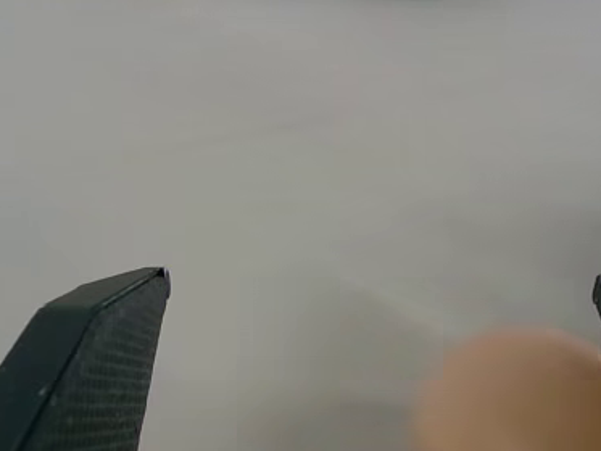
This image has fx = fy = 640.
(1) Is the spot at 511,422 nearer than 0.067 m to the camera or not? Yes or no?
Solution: No.
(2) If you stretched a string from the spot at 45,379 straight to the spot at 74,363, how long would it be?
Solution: 0.004 m
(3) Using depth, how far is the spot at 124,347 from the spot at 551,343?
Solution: ~0.066 m
